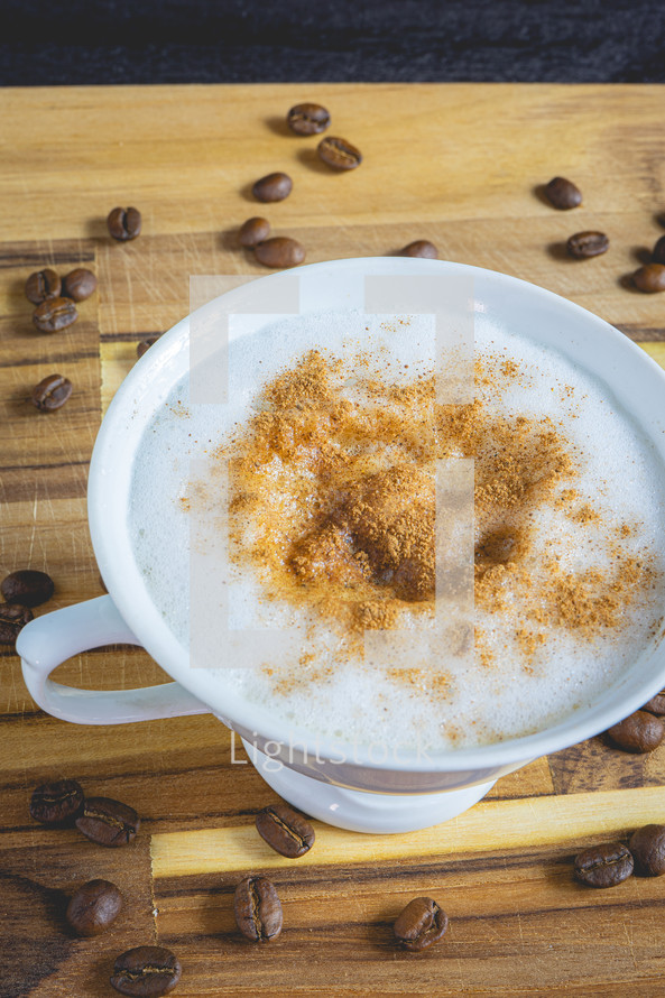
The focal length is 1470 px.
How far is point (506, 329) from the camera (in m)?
0.25
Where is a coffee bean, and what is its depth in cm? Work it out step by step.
Position in the image: (257, 909)
Endpoints: (250, 877), (264, 941)
Span in the image = sqrt((264 - 250)^2 + (941 - 877)^2) = 66 px
Physical span: about 1.1 cm
Distance = focal length * physical span / span in the image = 1470 * 1.1 / 66 = 24.5 cm
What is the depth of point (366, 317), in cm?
24.6
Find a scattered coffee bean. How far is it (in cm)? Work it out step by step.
Position in the image: (146, 972)
Endpoints: (111, 977), (182, 968)
Span in the image = sqrt((182 - 111)^2 + (977 - 968)^2) = 72 px
Physical span: about 1.2 cm
Distance = focal length * physical span / span in the image = 1470 * 1.2 / 72 = 24.5 cm
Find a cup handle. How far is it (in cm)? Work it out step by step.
Position in the image: (81, 638)
Endpoints: (22, 629), (209, 712)
Span in the image = sqrt((209 - 22)^2 + (712 - 629)^2) = 205 px
Physical span: about 3.1 cm
Distance = focal length * physical span / span in the image = 1470 * 3.1 / 205 = 22.2 cm
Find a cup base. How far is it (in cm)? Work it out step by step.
Position in the image: (365, 802)
Endpoints: (259, 775), (477, 802)
Span in the image = sqrt((477 - 259)^2 + (802 - 775)^2) = 220 px
Physical span: about 3.8 cm
Distance = focal length * physical span / span in the image = 1470 * 3.8 / 220 = 25.4 cm
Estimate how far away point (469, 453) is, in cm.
23.4
